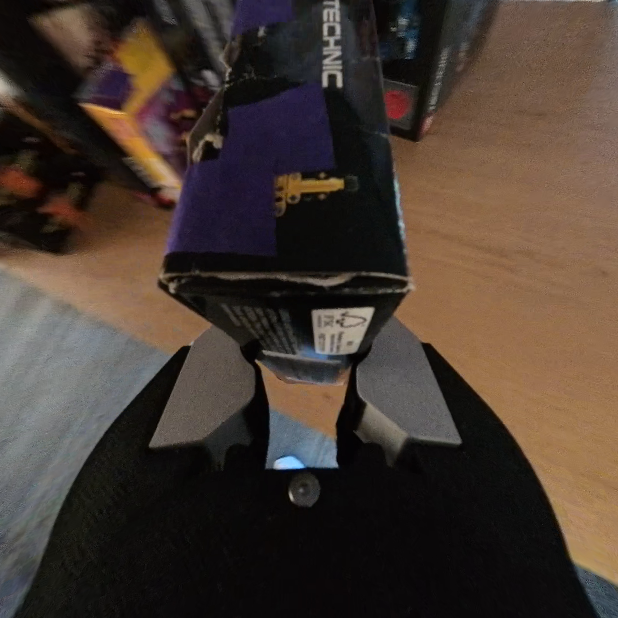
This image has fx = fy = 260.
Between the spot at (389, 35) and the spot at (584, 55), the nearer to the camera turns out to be the spot at (389, 35).
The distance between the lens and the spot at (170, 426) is 7 cm.
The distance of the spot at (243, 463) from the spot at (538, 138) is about 42 cm.
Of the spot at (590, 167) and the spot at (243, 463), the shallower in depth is the spot at (243, 463).
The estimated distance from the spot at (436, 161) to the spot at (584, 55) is 21 cm.
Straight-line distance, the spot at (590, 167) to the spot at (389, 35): 24 cm.
